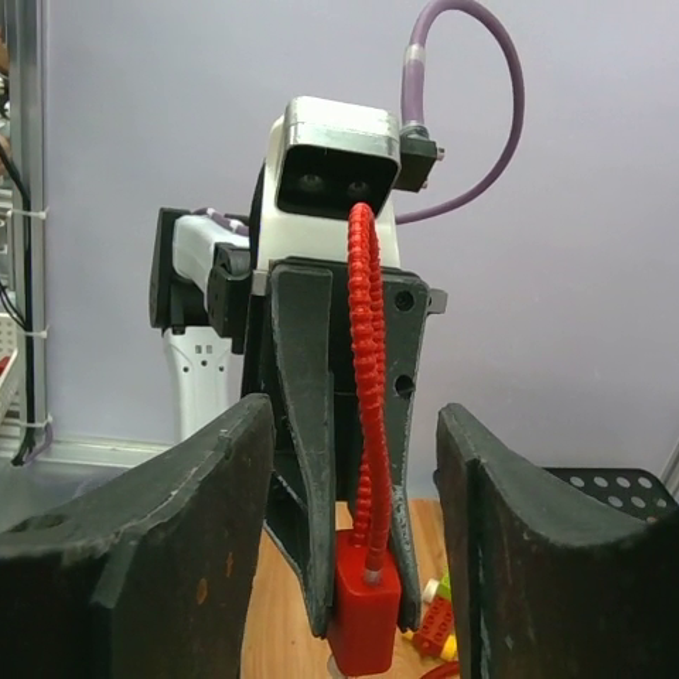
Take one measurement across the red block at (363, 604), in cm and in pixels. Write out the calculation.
Actual size ≈ 1.8 cm
Endpoints: (335, 602), (397, 607)
Apparent size = √((397 − 335)² + (607 − 602)²) = 62 px
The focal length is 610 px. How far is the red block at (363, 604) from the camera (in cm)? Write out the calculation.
Depth = focal length × actual size ÷ apparent size = 610 × 1.8 ÷ 62 = 17.7 cm
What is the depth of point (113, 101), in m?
0.69
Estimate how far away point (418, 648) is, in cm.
67.2
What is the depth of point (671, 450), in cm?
103.0
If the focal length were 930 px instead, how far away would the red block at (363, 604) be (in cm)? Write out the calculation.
Depth = focal length × actual size ÷ apparent size = 930 × 1.8 ÷ 62 = 27.0 cm
